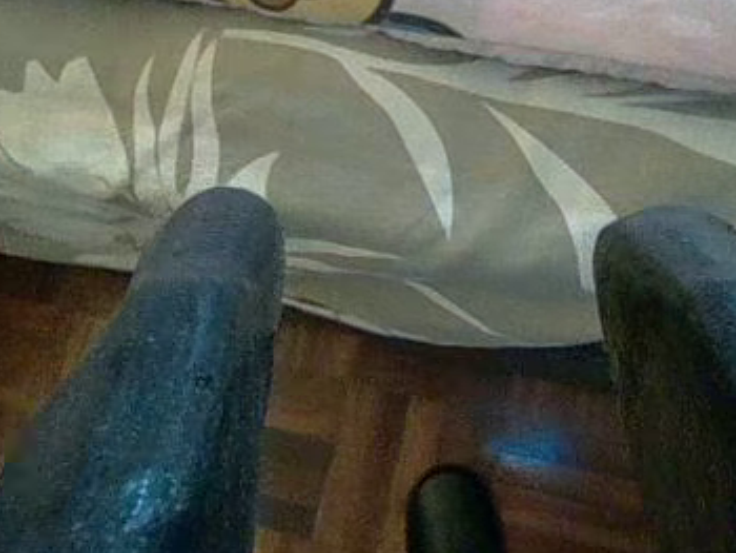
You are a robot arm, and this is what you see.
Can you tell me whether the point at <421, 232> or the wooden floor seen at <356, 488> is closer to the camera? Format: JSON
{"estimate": "point at <421, 232>"}
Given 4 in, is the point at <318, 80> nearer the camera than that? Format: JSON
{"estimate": false}
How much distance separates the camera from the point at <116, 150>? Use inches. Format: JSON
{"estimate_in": 12.4}
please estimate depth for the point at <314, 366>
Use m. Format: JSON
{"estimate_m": 0.722}
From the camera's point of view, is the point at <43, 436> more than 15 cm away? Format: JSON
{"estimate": false}
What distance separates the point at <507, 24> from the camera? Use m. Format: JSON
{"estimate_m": 0.264}
